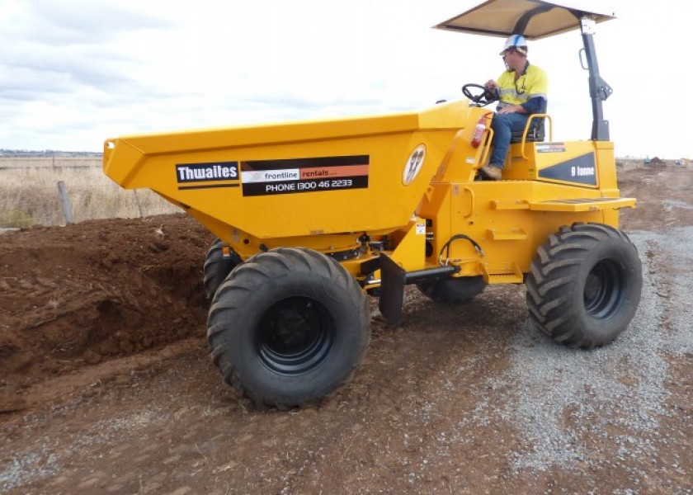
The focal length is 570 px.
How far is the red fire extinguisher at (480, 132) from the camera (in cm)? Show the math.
Endpoints: (485, 113), (475, 148)
True span: about 30.1 cm
Span in the image = sqrt((485 - 475)^2 + (148 - 113)^2) = 36 px
Distance = focal length * true span / span in the image = 570 * 30.1 / 36 = 476.6 cm
